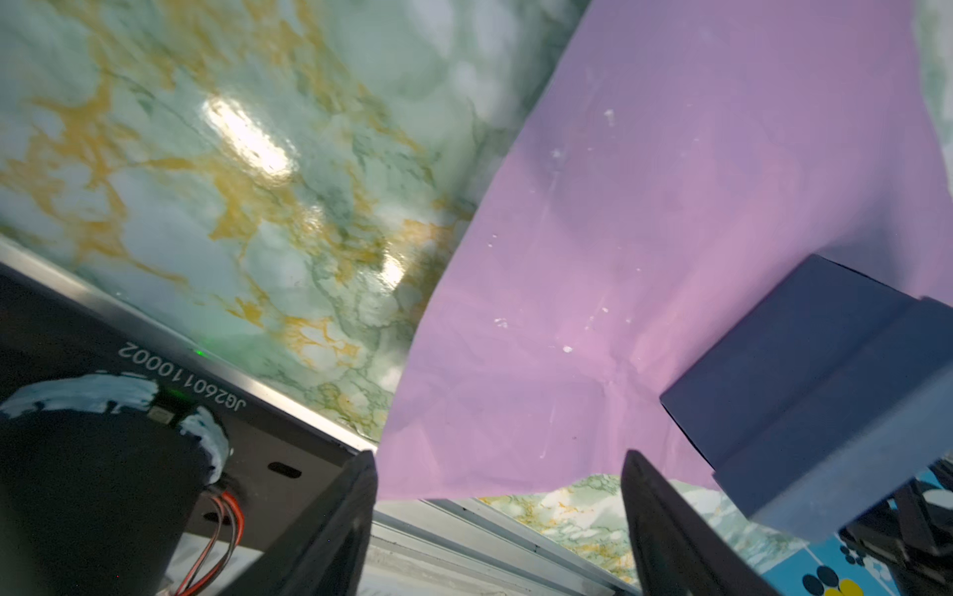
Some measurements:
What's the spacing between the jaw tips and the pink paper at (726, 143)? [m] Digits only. 0.155
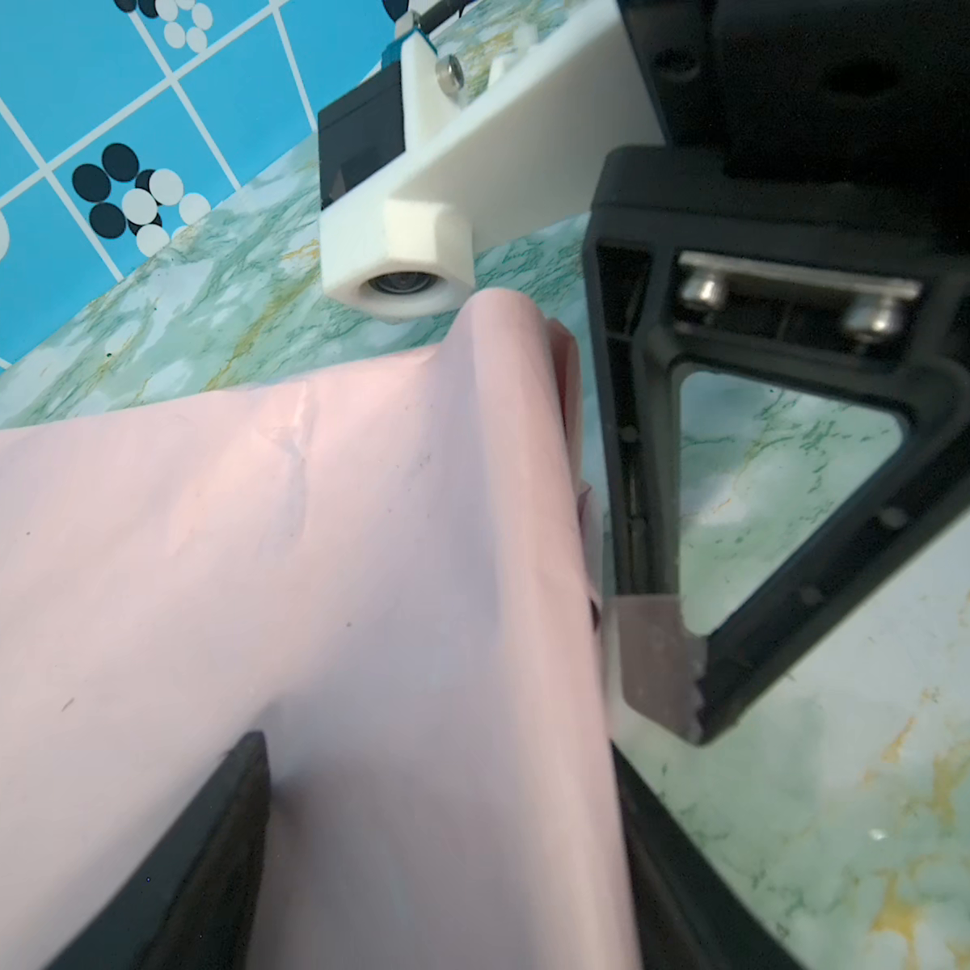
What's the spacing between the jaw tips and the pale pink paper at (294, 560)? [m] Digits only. 0.046
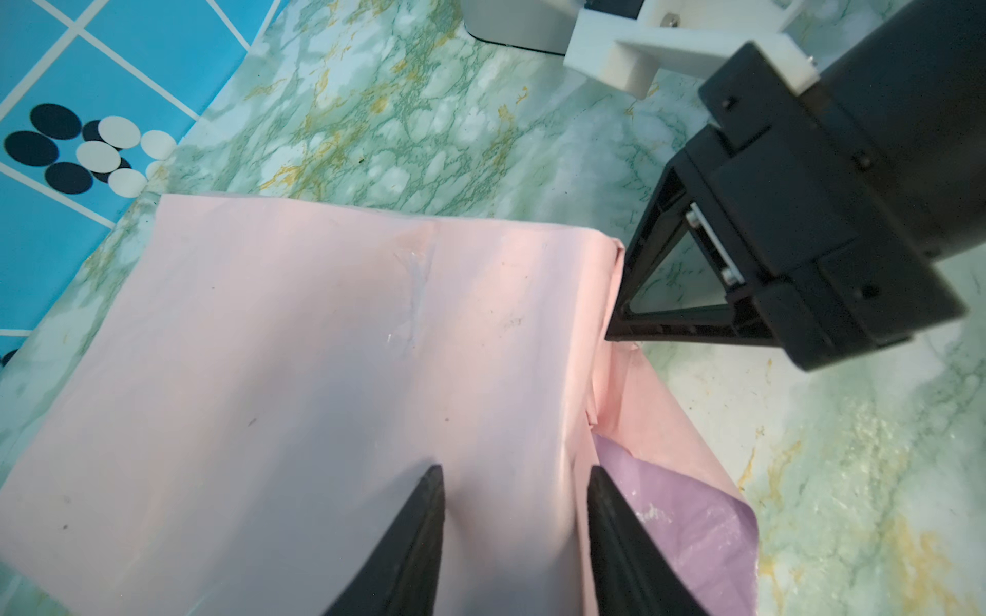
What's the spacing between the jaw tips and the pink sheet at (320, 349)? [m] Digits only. 0.073
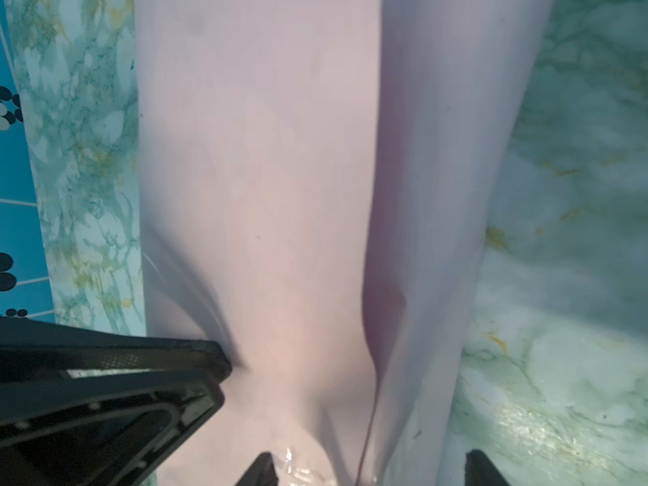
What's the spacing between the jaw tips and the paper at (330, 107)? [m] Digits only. 0.087
